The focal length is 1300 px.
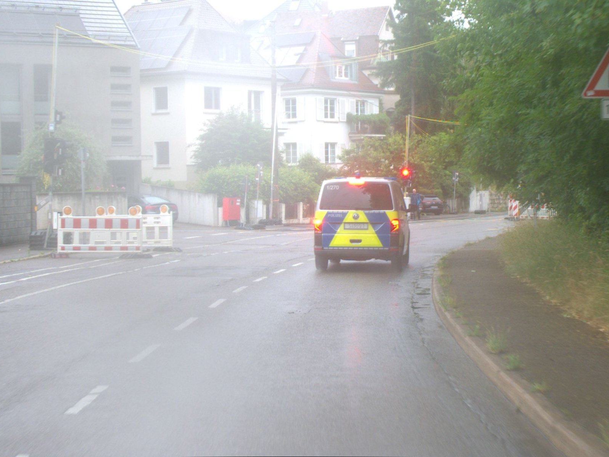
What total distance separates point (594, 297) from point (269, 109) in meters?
59.5

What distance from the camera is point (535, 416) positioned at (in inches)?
359

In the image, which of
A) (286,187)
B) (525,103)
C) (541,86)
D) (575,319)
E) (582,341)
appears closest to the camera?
(582,341)

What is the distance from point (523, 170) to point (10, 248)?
1743 centimetres

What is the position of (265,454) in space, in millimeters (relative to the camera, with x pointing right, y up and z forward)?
(-235, -1368, 7950)

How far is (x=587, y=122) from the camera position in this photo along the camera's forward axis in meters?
16.9

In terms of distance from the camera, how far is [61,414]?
30.4ft

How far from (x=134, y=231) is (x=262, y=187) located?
83.2ft

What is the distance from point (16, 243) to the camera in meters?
35.9

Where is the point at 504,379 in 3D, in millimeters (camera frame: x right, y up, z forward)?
(1662, -1251, 10883)

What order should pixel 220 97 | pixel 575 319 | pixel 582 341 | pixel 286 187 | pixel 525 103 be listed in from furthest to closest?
pixel 220 97
pixel 286 187
pixel 525 103
pixel 575 319
pixel 582 341

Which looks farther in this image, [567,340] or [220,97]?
[220,97]

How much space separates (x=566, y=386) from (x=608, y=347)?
285cm

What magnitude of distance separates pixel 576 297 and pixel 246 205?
40239mm

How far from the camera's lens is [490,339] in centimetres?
1323

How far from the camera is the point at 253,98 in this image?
75.0 meters

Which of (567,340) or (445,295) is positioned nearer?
(567,340)

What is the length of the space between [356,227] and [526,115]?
822 centimetres

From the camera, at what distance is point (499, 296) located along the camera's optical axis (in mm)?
18774

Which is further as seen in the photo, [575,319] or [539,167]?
[539,167]

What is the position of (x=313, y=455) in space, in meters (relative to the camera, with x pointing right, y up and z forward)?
(0.05, -1.36, 7.85)

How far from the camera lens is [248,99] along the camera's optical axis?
74.8 metres

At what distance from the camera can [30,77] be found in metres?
59.6
